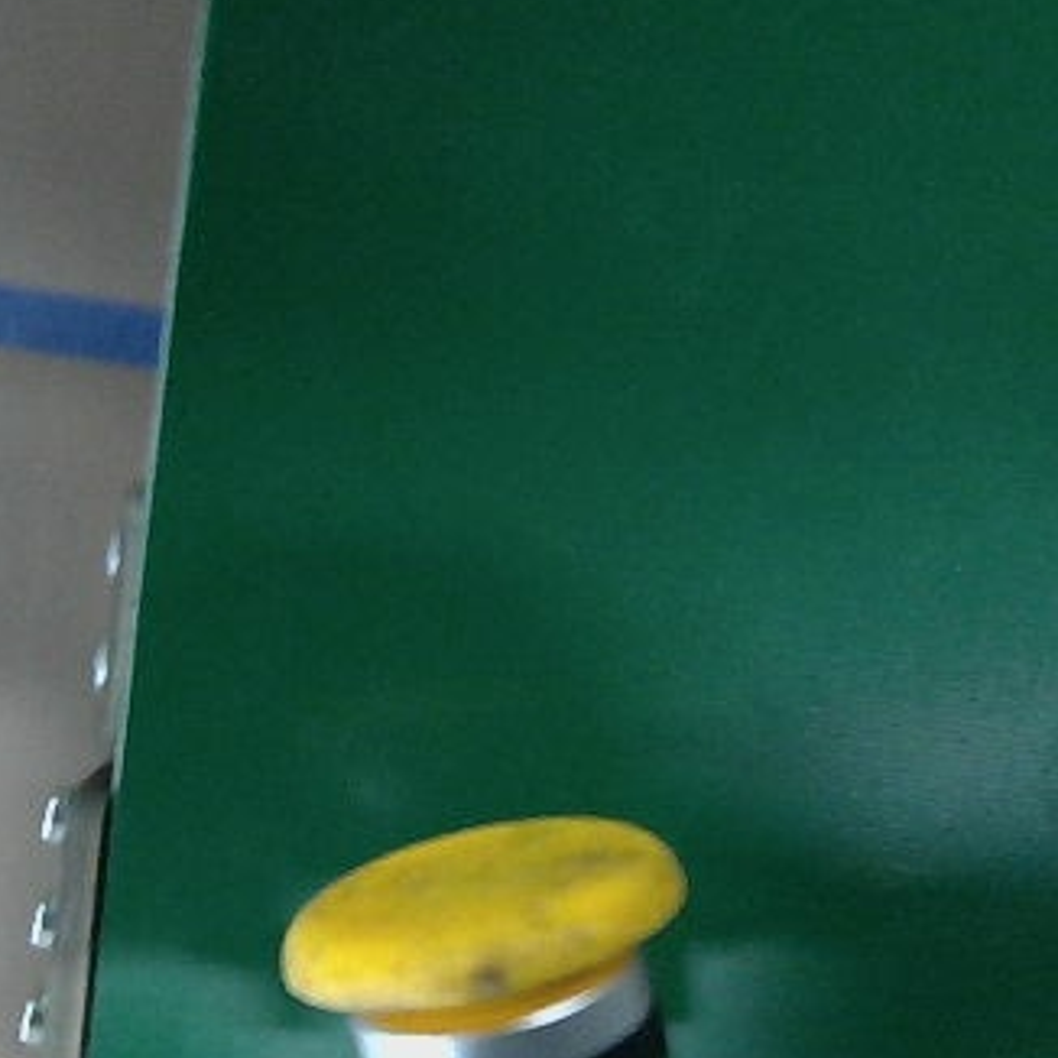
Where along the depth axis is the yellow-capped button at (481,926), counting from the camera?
14.4 cm

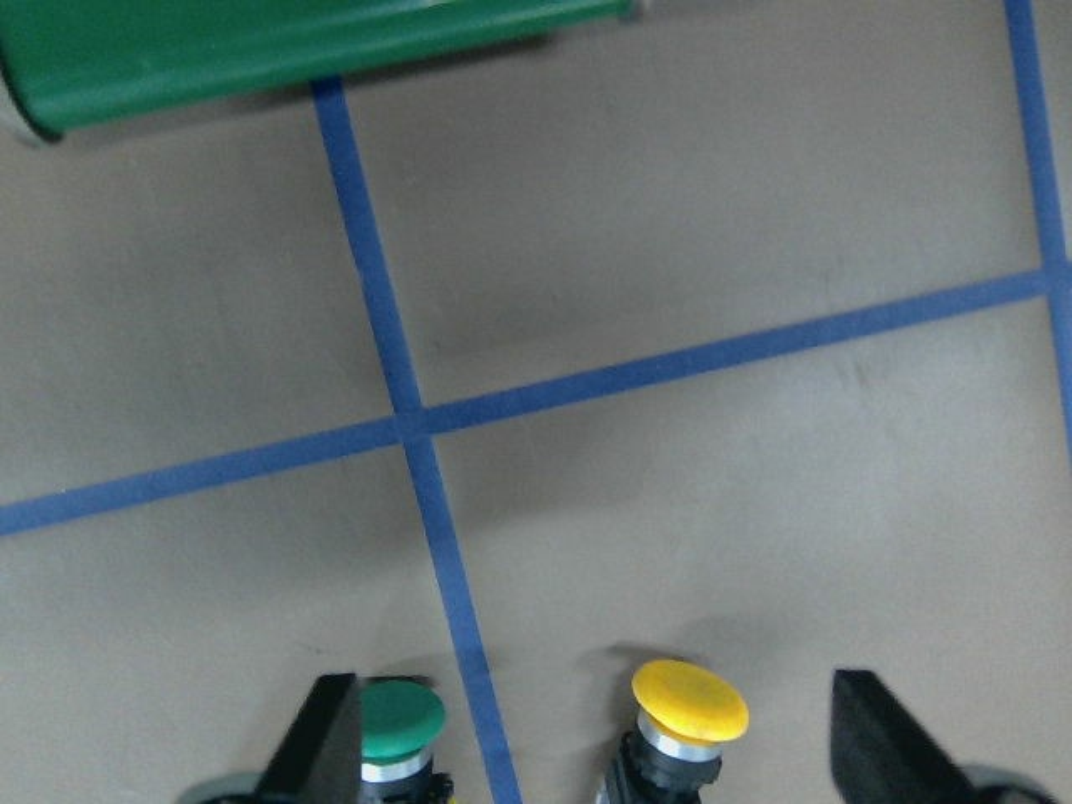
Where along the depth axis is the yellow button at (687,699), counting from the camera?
25.9 cm

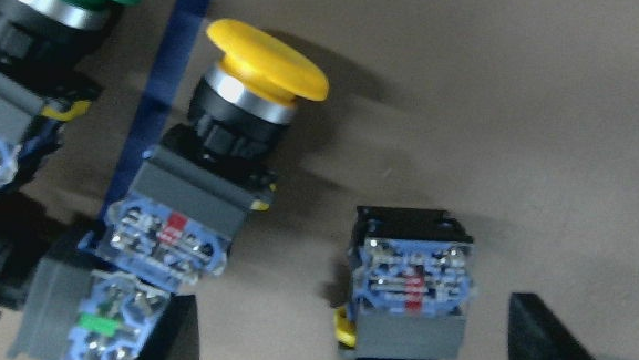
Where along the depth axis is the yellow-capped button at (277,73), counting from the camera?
14.3 cm

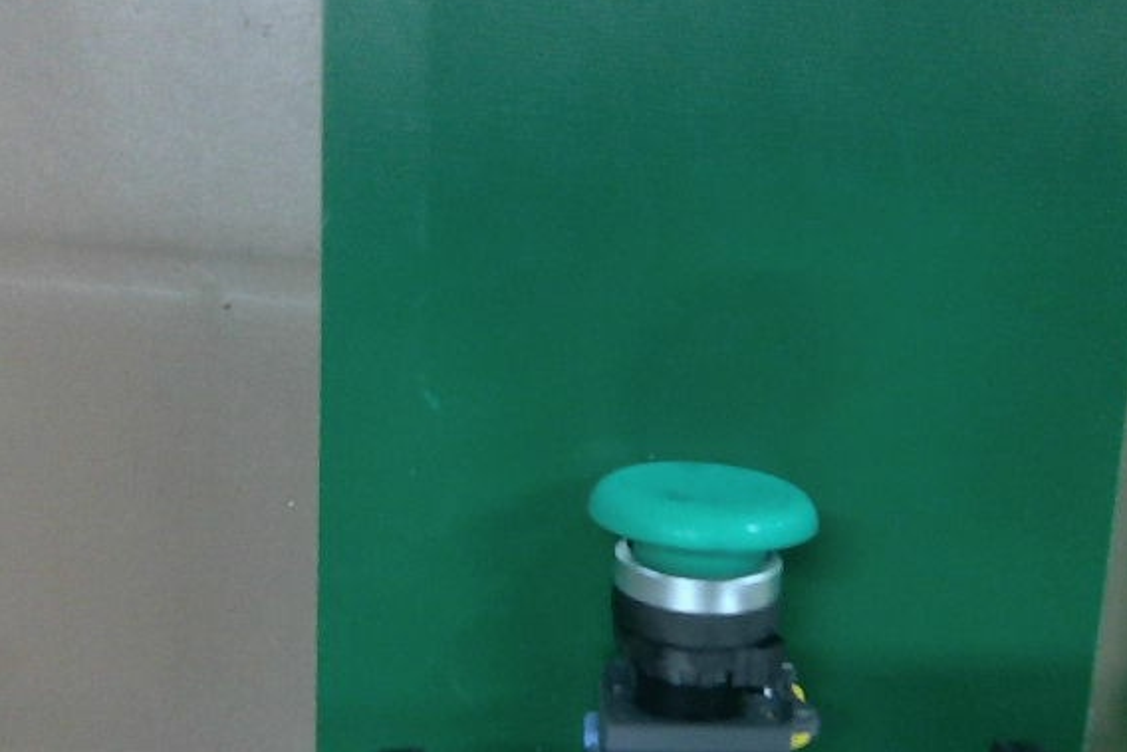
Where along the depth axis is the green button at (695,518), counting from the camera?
14.5 cm

